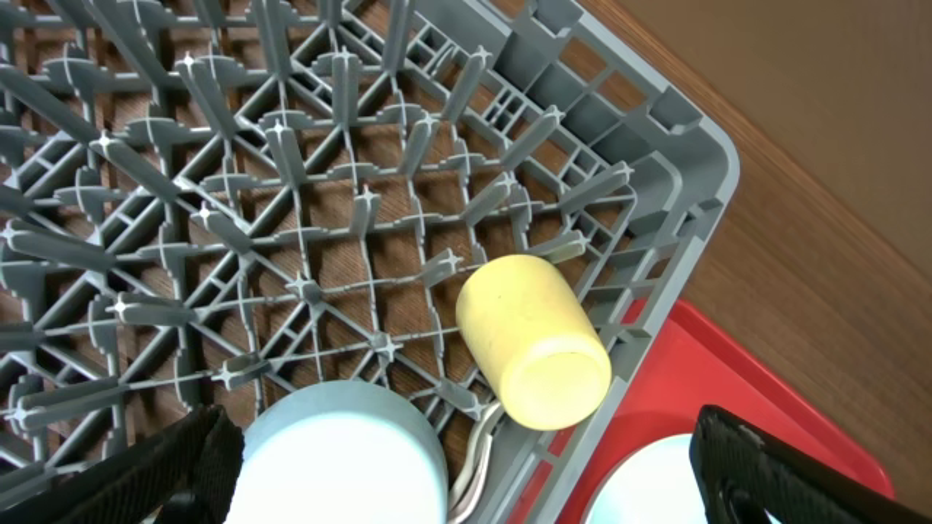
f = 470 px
- Which one is more distant from the lens: the white utensil handle or the yellow cup?
= white utensil handle
- Verify: width of the yellow cup > 0.03 metres? Yes or no?
= Yes.
- How far is the yellow cup @ column 533, row 342 from the white utensil handle @ column 474, row 449 in meters? Roughly is fine. Number only.
= 0.09
